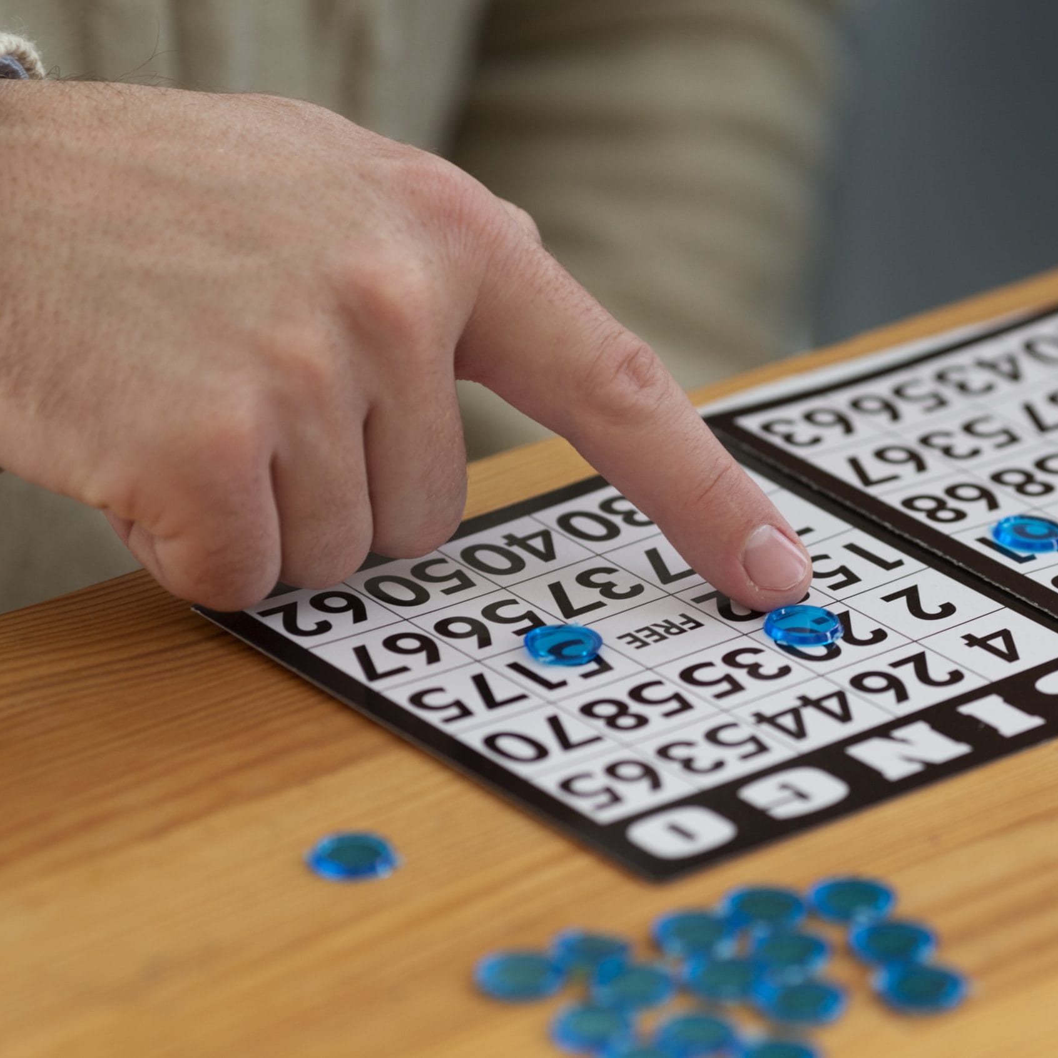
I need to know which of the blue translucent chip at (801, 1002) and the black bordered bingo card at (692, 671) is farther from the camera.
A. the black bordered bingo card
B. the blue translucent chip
A

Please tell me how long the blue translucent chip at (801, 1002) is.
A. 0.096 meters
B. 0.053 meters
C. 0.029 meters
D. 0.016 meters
D

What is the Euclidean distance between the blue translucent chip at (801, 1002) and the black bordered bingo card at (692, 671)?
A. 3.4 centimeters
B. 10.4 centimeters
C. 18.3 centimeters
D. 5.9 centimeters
B

